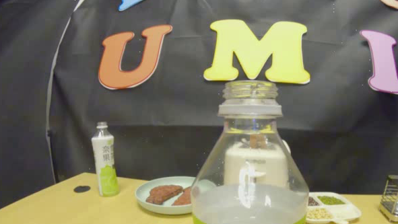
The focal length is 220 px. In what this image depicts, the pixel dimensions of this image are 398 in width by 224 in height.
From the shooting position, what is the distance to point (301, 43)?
645 millimetres

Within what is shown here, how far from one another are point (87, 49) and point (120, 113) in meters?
0.437

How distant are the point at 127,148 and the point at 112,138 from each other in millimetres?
200

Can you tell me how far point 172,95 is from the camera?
28.43 inches

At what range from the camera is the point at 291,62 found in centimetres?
64.3

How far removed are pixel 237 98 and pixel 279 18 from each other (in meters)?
0.737

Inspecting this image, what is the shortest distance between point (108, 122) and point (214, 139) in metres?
0.409

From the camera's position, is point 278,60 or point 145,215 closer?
point 145,215

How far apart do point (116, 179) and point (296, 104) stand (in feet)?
1.899

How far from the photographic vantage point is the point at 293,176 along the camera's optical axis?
0.096m

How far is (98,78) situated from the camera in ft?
2.682

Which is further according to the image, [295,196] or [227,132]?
[227,132]

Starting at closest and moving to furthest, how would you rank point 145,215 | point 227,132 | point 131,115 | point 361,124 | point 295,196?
point 295,196 → point 227,132 → point 145,215 → point 361,124 → point 131,115

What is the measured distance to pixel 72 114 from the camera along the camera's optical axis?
0.821 meters

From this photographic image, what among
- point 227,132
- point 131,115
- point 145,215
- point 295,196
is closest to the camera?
point 295,196

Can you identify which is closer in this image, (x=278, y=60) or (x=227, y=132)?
(x=227, y=132)

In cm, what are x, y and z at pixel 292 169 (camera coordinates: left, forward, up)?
(-4.8, 9.9, -3.2)

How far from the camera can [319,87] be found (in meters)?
0.602

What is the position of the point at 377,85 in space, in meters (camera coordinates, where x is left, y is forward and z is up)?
(-0.563, 0.542, 0.154)

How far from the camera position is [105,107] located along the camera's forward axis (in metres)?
0.784

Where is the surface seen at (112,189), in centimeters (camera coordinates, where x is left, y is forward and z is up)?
(24.5, 52.3, -21.9)

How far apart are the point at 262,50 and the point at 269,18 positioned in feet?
0.556

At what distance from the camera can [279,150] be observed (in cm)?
10.3
